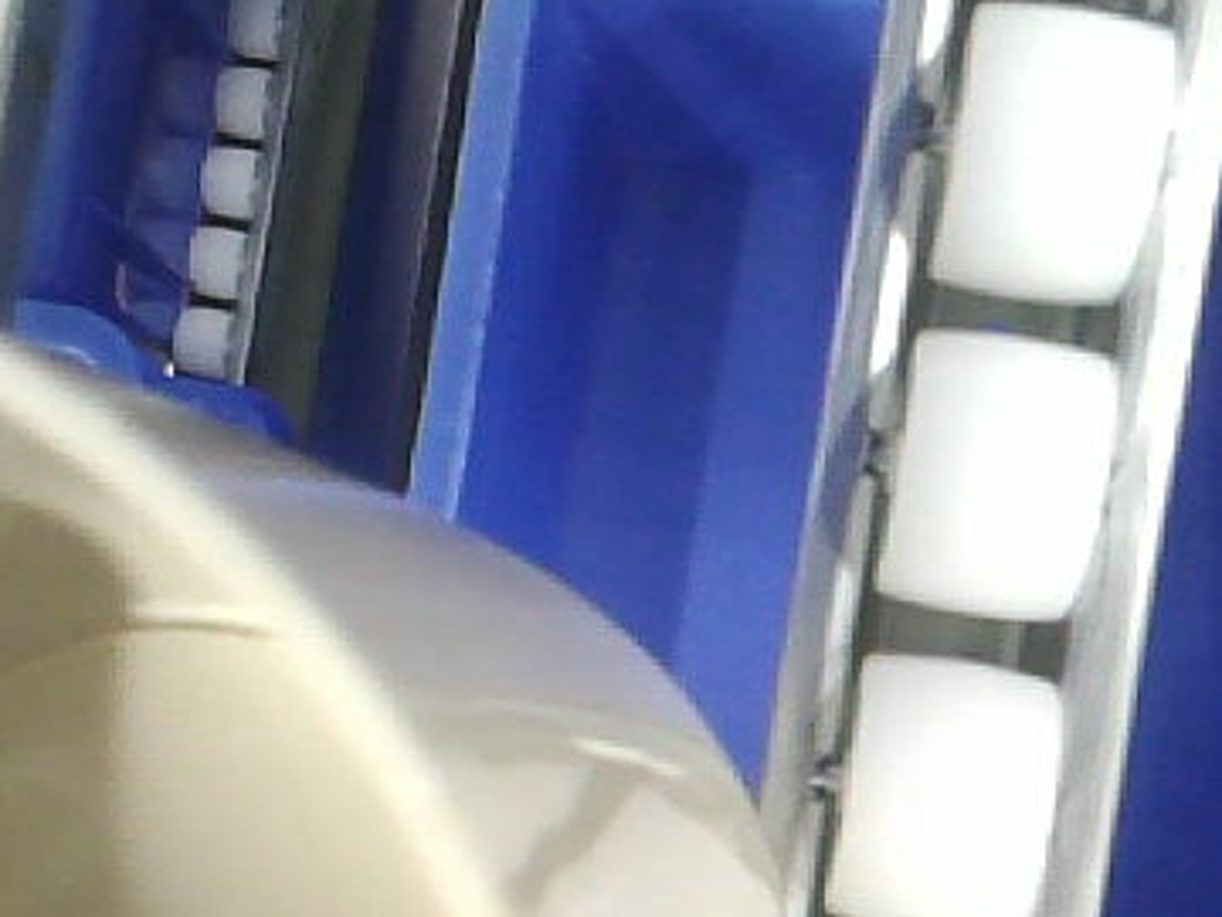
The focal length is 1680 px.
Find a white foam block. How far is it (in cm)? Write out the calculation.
Pixel: (1064, 130)
Edge pixels: (1033, 301), (1084, 10)
Apparent size = √((1084 − 1033)² + (301 − 10)²) = 295 px
True size ≈ 3.1 cm
Distance from the camera = focal length × true size / apparent size = 1680 × 3.1 / 295 = 17.7 cm
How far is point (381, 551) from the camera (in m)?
0.103
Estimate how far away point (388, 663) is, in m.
0.088
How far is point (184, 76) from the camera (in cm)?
68.6
